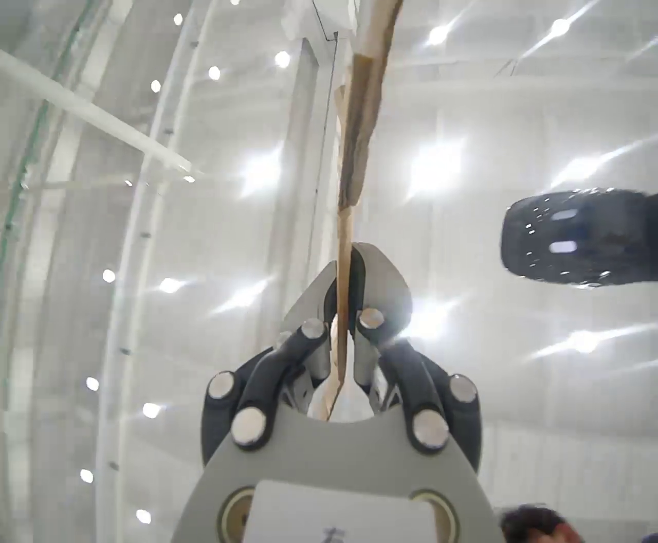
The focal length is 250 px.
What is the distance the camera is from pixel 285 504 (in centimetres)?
4.3

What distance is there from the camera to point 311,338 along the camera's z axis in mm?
80

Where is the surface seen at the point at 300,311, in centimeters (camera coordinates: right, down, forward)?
(-1.3, 2.2, 9.7)

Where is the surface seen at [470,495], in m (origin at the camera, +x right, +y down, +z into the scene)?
(0.027, 0.047, 0.045)

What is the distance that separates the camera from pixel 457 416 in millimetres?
59

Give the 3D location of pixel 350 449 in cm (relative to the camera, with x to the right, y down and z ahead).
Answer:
(0.3, 4.2, 5.2)

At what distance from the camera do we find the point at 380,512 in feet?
0.136

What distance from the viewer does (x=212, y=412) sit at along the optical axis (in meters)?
0.062

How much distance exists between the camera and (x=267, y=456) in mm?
51

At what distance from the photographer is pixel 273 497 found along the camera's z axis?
4.3cm

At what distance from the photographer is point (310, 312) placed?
95 millimetres

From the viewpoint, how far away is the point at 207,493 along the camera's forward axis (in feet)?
0.148
